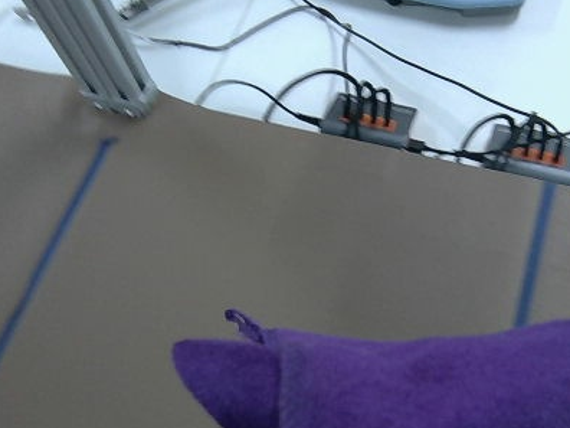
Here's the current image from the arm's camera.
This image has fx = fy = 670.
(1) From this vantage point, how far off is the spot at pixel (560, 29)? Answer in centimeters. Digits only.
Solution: 74.7
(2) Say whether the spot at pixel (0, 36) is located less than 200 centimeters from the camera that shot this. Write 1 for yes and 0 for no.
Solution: 1
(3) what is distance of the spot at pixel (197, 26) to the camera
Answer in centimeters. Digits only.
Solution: 84.5
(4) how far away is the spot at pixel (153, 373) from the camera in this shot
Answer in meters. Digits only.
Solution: 0.531
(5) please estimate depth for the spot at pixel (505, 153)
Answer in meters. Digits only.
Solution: 0.632
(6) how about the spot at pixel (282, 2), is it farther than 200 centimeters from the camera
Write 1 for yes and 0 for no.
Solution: 0
